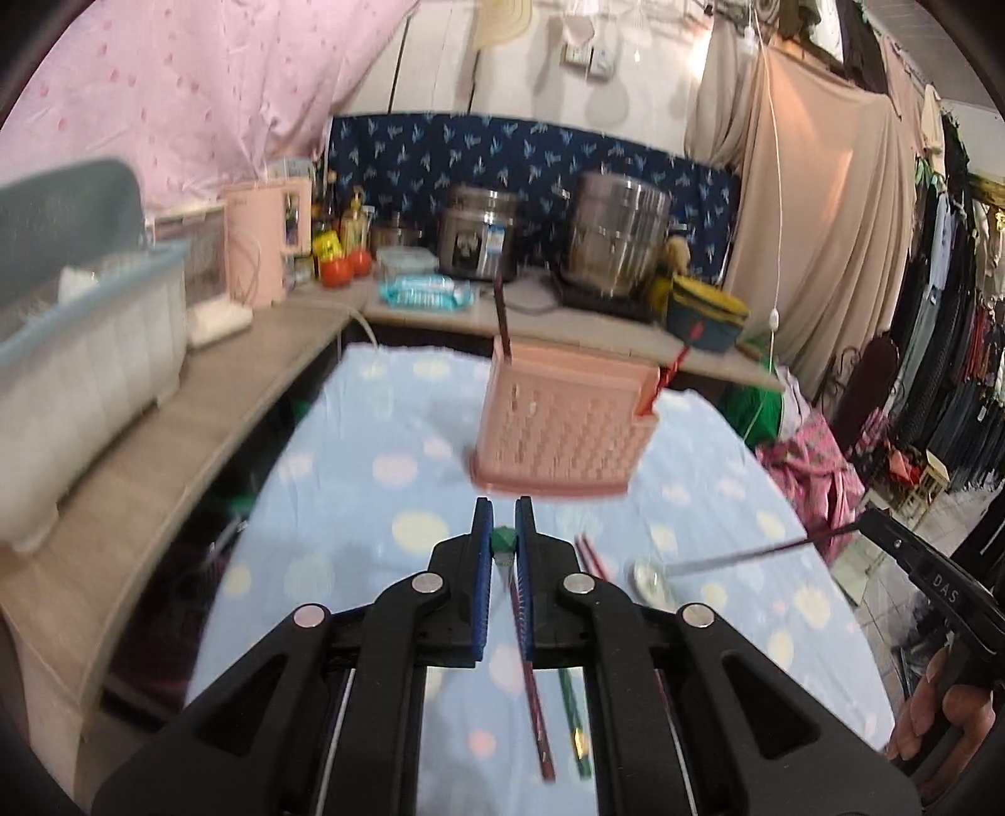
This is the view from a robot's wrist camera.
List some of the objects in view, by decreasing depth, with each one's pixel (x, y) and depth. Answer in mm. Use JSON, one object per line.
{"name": "yellow bottle", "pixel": [353, 225], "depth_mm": 999}
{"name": "green plastic bag", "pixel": [754, 413], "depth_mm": 974}
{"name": "silver rice cooker", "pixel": [477, 234], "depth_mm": 936}
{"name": "red tomato", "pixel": [360, 259], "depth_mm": 910}
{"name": "red tomato", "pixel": [337, 272], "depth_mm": 818}
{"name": "pink plastic basket", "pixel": [556, 421], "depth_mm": 363}
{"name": "metal spoon", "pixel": [649, 581], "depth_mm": 330}

